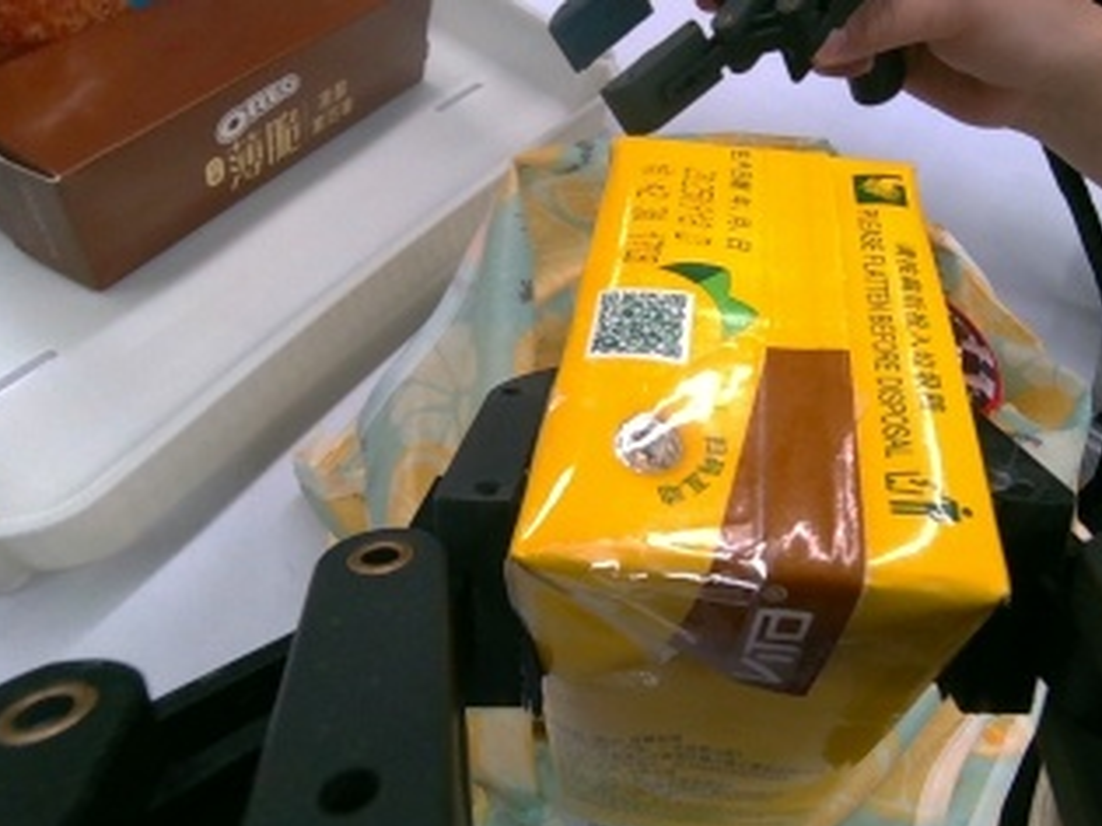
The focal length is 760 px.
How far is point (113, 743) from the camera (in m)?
0.053
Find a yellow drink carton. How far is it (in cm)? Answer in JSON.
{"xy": [757, 474], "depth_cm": 7.1}
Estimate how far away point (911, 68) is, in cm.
32.8
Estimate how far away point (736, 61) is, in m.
0.263
